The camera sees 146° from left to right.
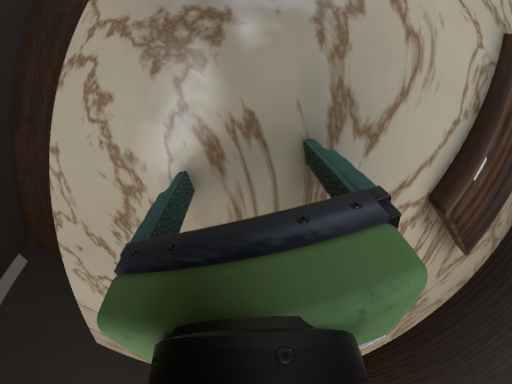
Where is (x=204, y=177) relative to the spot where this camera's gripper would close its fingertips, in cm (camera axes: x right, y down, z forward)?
(-4.0, 1.0, 0.4)

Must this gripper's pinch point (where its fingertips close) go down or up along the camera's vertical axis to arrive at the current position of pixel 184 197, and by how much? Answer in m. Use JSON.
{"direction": "down", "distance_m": 0.029}

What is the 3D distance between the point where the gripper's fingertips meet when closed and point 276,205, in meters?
0.06

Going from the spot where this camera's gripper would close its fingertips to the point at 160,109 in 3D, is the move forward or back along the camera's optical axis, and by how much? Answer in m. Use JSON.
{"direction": "back", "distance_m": 0.032}

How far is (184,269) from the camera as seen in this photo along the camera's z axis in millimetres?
62

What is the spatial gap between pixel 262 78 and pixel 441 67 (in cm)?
21.8

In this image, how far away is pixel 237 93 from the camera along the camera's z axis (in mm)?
152

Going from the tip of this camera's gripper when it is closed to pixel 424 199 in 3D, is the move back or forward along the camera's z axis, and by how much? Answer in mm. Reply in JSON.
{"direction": "forward", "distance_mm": 38}

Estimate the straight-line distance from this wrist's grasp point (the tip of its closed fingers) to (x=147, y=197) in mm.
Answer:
112

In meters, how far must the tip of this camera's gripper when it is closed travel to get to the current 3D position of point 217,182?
0.03

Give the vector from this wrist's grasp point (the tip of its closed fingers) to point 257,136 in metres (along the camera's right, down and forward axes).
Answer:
(0.010, -0.025, -0.013)

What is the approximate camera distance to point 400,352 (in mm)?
904

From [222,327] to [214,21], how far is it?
18.7cm

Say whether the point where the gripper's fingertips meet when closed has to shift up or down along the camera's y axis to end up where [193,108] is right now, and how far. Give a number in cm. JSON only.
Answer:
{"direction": "up", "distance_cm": 4.7}

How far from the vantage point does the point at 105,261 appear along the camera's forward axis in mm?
249

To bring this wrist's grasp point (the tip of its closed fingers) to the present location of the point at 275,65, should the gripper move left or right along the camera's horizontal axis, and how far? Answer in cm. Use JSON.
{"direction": "right", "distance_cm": 2.5}

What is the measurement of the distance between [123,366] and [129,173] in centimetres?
211.2

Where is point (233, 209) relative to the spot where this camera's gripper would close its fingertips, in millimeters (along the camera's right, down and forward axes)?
(-14, 42, 24)

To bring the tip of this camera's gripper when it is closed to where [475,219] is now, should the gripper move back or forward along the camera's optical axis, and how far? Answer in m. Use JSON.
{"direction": "forward", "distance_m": 0.075}

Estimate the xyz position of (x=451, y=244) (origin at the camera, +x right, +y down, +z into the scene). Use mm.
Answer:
(456, 122, 300)
